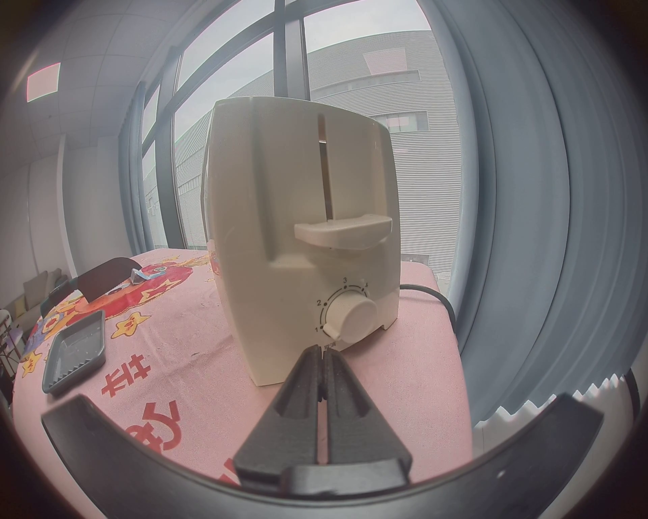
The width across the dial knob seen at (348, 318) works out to 1.3 inches.
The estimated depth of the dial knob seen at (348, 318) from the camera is 3.6 inches.
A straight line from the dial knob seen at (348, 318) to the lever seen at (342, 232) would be 1.9 inches long.
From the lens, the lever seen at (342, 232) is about 2.9 inches away.
